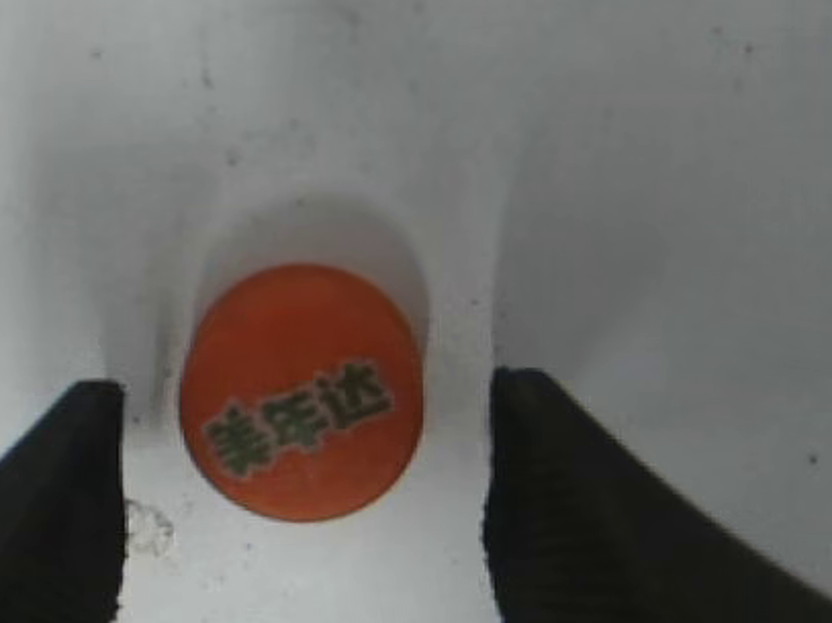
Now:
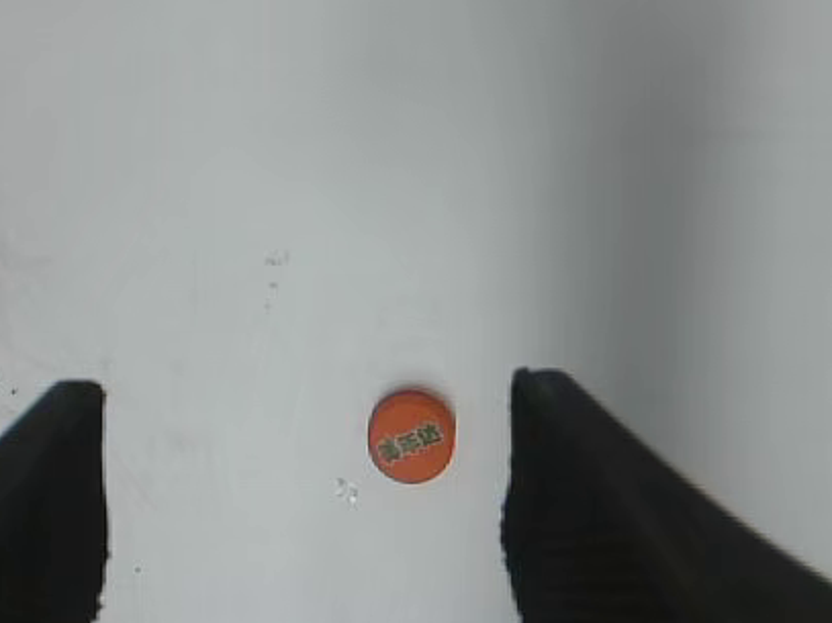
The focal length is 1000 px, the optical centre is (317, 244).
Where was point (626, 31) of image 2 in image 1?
out of view
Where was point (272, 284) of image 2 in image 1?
out of view
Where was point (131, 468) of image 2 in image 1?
out of view
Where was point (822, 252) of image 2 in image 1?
out of view
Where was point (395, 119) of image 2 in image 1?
out of view
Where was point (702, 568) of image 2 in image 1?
on the gripper
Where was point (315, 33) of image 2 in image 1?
out of view
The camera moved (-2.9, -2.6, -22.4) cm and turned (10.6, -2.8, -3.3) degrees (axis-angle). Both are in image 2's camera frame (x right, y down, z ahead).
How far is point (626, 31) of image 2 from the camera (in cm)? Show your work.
In image 1: out of view, so can't triangulate
Depth by eye ~ 32.2 cm
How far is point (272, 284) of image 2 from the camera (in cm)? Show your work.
In image 1: out of view, so can't triangulate
Depth by eye ~ 34.6 cm
